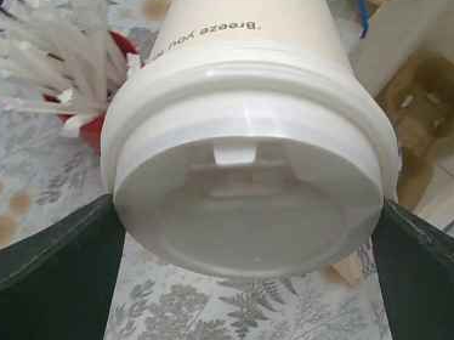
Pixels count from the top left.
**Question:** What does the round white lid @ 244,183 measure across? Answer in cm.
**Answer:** 7.0 cm

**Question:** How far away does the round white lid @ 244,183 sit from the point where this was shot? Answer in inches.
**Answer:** 4.9 in

